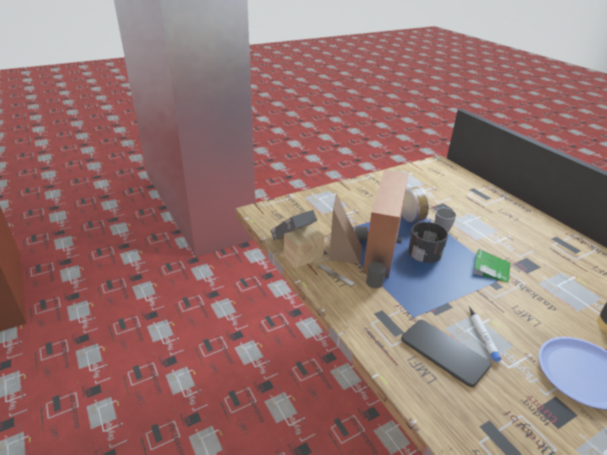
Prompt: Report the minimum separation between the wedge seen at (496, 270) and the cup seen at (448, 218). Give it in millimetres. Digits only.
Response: 82

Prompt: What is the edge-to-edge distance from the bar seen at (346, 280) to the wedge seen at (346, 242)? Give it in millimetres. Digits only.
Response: 25

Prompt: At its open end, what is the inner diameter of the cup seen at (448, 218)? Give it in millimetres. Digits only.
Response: 45

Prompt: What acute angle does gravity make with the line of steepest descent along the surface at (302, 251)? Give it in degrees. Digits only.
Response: 0

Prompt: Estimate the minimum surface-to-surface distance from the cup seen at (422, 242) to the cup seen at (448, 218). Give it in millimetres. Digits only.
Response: 44

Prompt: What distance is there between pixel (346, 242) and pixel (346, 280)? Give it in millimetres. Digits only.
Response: 80

